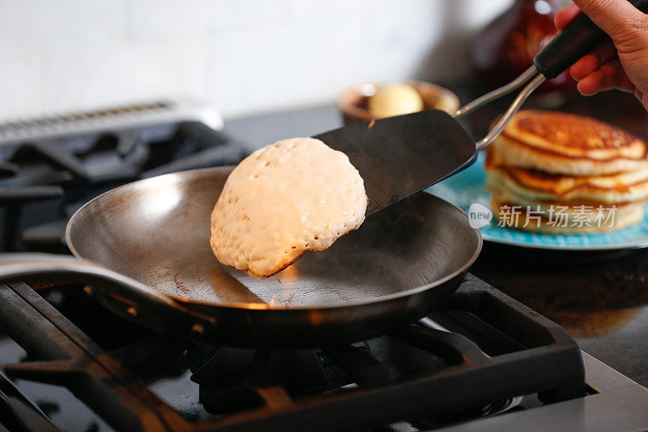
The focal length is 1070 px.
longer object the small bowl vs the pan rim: the pan rim
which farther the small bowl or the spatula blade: the small bowl
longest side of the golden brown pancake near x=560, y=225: 11 centimetres
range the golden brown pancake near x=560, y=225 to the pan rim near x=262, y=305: 32 centimetres
